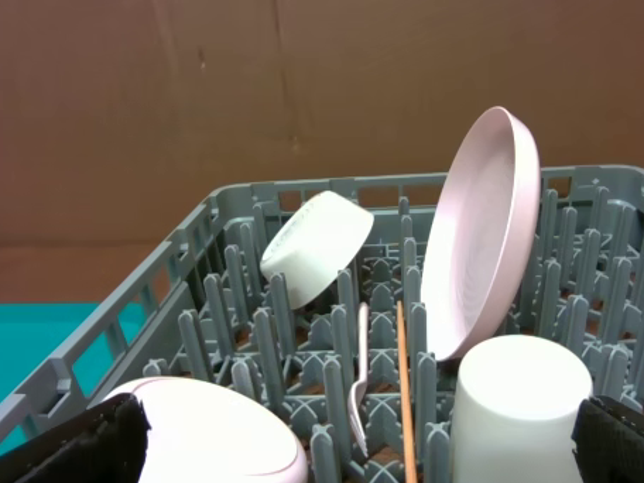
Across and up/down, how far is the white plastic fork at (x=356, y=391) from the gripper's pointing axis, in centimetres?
left 0.4 cm, down 14.6 cm
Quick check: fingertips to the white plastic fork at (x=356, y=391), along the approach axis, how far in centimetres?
17.3 cm
